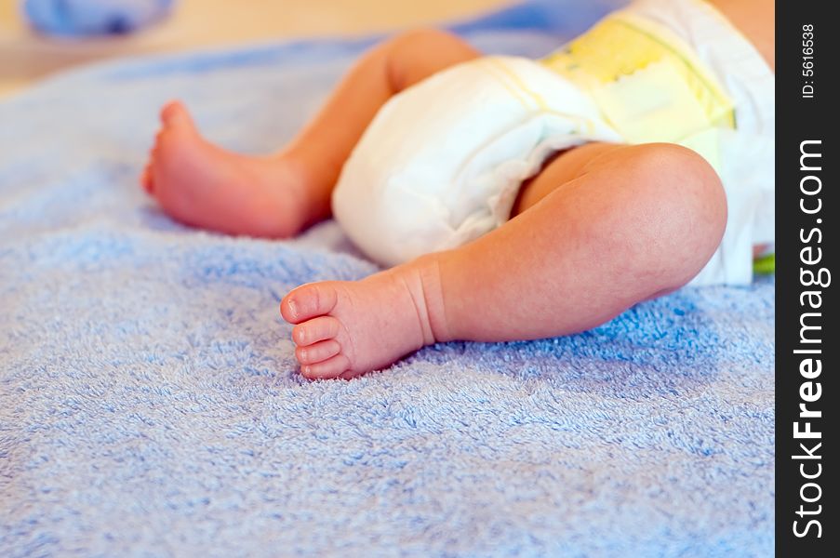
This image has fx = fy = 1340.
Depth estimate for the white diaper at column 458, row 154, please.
Approximately 57.2 centimetres.

